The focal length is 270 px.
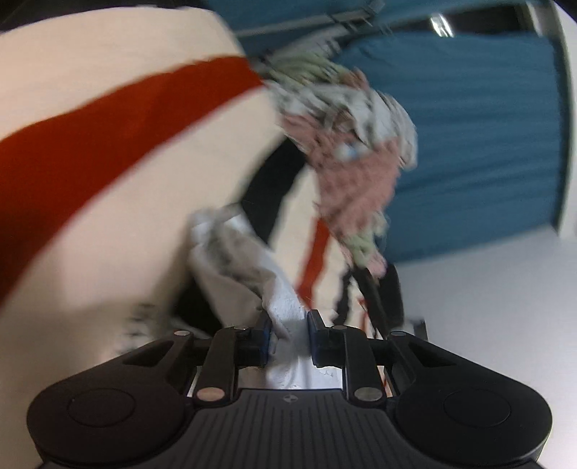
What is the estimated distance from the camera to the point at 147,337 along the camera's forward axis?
174 millimetres

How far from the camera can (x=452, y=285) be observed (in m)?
1.782

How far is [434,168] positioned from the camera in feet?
5.003

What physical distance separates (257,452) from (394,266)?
231.2cm

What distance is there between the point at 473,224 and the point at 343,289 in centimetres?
169.4

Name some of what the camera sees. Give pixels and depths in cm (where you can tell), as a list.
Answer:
- cream blanket [108, 224]: 16.4 cm
- white garment [249, 274]

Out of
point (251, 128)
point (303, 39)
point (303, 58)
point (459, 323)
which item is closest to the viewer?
point (251, 128)

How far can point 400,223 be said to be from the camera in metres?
1.878

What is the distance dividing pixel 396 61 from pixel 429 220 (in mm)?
1163

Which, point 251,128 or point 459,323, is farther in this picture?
point 459,323

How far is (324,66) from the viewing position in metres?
1.043

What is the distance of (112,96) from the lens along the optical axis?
17.6 centimetres

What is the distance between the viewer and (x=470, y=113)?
120.3 centimetres

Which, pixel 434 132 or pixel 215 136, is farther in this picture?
pixel 434 132

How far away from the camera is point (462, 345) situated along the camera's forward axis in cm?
144.1

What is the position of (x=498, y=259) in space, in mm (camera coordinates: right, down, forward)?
(1673, 52, 1697)

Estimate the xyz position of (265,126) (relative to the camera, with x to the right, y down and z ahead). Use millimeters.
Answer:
(-45, -219, 427)

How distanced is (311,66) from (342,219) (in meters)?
0.753
